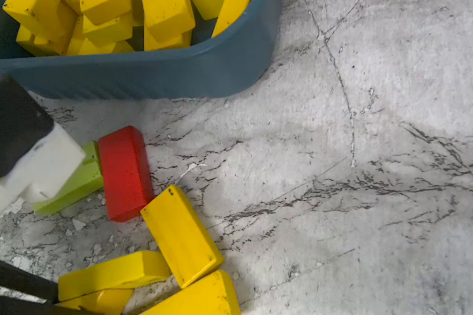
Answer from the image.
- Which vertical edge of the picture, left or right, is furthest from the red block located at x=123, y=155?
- Right
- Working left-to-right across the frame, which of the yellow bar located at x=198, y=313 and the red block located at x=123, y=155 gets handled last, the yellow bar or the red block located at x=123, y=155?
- The yellow bar
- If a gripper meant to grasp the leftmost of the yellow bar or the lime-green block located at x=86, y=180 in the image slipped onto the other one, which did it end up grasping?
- The yellow bar
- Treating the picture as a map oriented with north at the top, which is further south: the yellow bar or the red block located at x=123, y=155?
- The yellow bar
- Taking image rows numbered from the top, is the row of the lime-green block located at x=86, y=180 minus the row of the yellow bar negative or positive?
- Negative
